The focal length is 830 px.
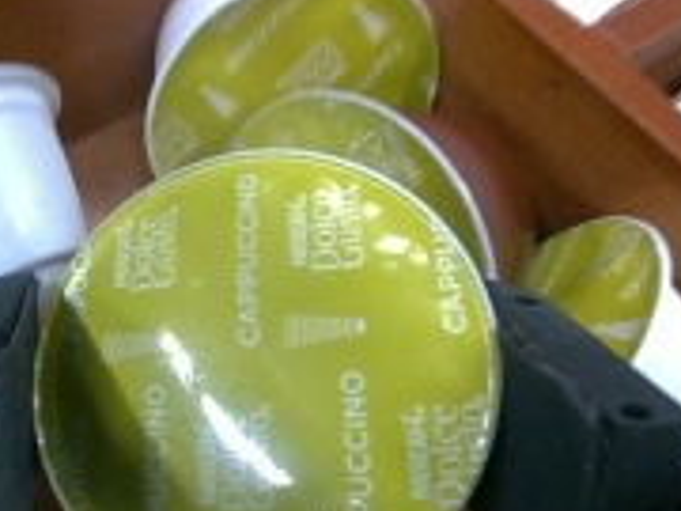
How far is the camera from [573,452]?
7.5 centimetres

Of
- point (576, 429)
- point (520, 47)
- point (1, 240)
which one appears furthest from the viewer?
point (520, 47)

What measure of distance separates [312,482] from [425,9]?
9.2cm

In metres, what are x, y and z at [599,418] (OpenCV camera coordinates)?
(0.021, 0.014, 0.073)

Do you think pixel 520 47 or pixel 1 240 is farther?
pixel 520 47

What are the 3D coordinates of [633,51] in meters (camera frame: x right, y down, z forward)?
(0.043, -0.031, 0.138)

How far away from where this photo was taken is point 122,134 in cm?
16.8

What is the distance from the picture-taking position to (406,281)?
8.4 centimetres

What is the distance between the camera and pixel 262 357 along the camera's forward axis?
0.083m

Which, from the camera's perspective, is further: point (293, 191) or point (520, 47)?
point (520, 47)

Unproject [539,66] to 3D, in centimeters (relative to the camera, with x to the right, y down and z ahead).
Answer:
(3.0, -2.9, 13.8)

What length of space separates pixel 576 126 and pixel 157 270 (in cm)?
7.8

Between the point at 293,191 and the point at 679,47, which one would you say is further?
the point at 679,47

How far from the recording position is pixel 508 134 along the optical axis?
14.8 centimetres

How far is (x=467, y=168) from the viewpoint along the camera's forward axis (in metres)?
0.120

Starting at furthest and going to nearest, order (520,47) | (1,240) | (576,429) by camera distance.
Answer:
(520,47) > (1,240) > (576,429)

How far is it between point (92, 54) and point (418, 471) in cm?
10.3

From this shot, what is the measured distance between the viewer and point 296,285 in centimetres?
8.4

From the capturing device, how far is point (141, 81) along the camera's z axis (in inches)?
6.46

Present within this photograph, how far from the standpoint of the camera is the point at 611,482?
72 millimetres

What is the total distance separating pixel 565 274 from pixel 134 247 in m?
0.071

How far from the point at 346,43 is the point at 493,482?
81 mm

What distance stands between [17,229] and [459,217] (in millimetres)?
62
